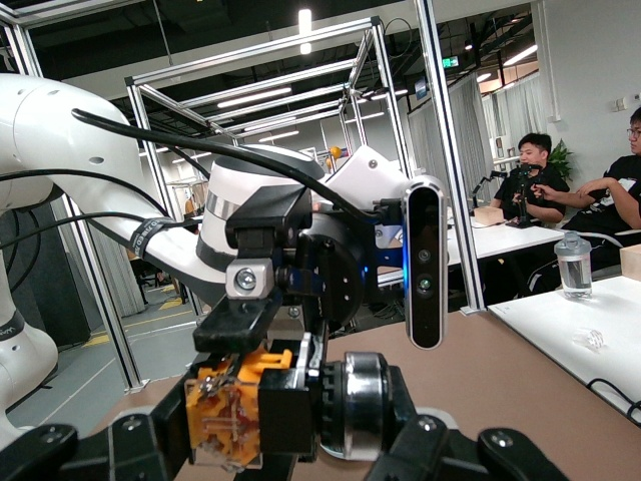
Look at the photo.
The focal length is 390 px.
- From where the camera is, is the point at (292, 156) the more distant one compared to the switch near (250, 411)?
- yes
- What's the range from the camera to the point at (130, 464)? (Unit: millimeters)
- 89 mm
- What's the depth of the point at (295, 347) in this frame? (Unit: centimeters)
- 14.0 cm
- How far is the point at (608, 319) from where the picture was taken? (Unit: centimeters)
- 101.6 cm
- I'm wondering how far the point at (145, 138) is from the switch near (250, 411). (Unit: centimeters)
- 18.7 cm
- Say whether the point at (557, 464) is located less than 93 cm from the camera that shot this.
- yes
